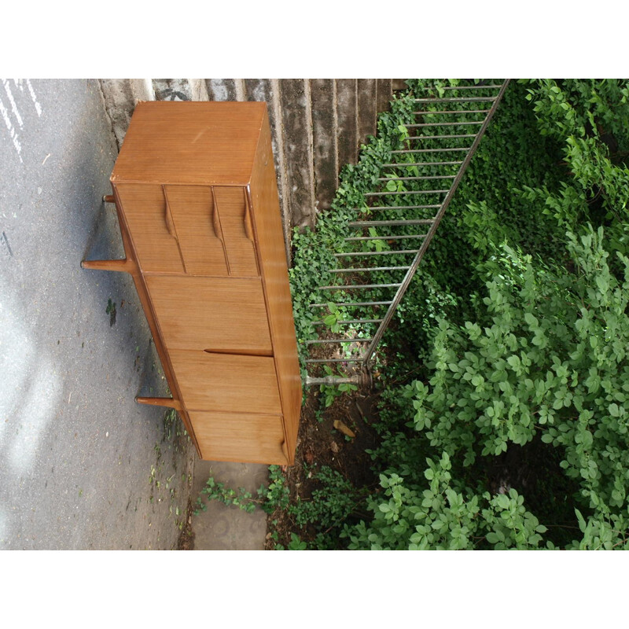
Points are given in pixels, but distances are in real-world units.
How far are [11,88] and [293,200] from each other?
8.67 feet

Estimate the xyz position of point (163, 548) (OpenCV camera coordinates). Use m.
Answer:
(-0.95, 1.48, 3.52)

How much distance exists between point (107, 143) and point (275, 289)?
3.22ft

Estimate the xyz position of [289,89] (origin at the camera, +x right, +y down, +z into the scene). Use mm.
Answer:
(-160, -1456, 3609)

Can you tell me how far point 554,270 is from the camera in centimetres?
391

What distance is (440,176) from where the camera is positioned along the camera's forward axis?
461 cm

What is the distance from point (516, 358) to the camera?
2.63m

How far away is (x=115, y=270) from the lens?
2160 millimetres

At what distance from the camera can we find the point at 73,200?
2.11 m

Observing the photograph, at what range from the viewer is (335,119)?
410 cm

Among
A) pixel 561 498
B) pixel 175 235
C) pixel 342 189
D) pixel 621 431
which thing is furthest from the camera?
pixel 342 189

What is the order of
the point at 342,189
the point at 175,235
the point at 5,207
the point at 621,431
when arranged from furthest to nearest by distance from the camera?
the point at 342,189 → the point at 621,431 → the point at 175,235 → the point at 5,207

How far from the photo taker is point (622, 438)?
104 inches

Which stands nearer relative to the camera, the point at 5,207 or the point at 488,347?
the point at 5,207

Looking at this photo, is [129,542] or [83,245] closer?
[83,245]

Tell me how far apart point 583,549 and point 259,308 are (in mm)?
1628

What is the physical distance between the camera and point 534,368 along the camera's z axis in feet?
9.77

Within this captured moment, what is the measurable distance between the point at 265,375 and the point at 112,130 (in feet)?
4.23

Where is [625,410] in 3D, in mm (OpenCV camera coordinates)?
(1451, 449, 2605)

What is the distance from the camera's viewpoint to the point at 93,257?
2289 millimetres

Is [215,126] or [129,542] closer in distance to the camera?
[215,126]

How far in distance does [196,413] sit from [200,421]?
0.07 metres

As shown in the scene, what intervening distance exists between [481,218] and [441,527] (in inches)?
115
